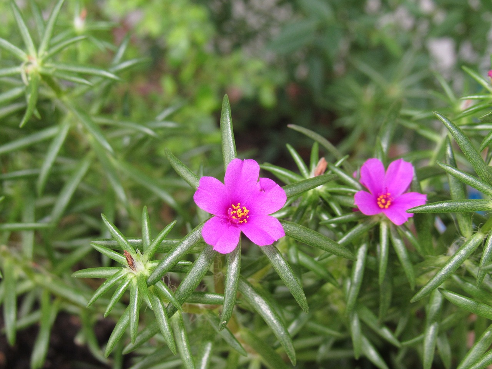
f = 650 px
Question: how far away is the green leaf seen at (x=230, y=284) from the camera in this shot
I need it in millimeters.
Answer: The depth is 117 mm.

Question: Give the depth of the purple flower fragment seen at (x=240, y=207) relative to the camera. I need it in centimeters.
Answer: Roughly 12.0 cm.

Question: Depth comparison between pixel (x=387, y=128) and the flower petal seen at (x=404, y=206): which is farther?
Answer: Pixel (x=387, y=128) is deeper.

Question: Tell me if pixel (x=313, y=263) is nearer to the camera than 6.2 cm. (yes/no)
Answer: no

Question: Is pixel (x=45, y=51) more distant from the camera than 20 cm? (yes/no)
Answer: no

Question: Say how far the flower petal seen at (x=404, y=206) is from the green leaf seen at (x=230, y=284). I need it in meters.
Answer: Looks like 0.038 m.

